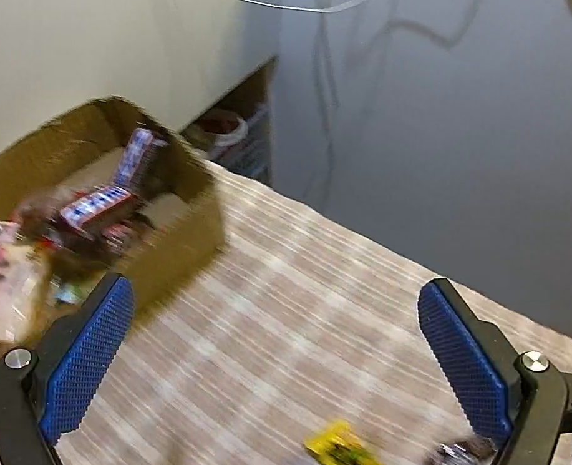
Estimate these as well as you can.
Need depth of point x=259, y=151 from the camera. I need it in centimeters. 81.9
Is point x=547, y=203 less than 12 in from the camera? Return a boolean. False
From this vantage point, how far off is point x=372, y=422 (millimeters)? 198
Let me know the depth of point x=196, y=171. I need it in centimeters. 24.2
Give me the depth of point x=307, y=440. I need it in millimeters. 193
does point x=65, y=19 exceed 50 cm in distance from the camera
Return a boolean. False
